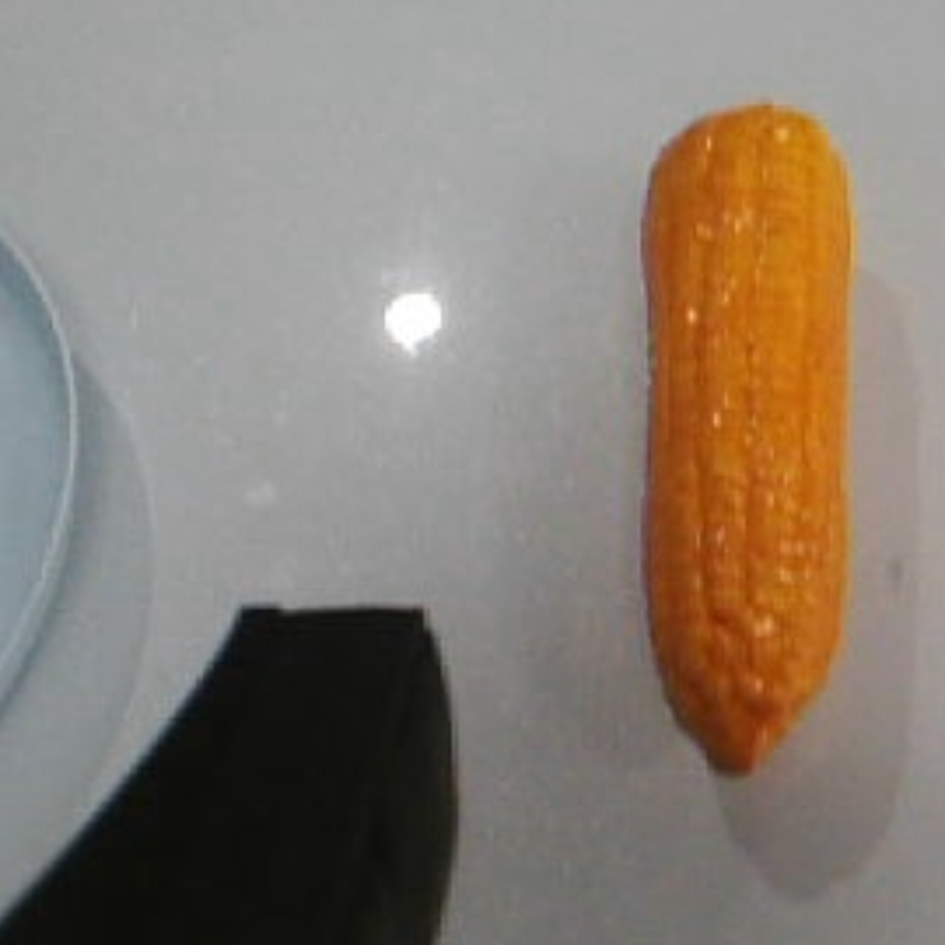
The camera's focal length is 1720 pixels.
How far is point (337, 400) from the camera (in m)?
0.386
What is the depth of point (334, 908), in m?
0.084
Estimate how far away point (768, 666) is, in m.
0.317
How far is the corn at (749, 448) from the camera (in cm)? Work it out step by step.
Actual size ~ 13.2 cm
Endpoints: (749, 110), (749, 768)
Apparent size = 768 - 110 = 658 px
Depth = focal length * actual size / apparent size = 1720 * 13.2 / 658 = 34.5 cm
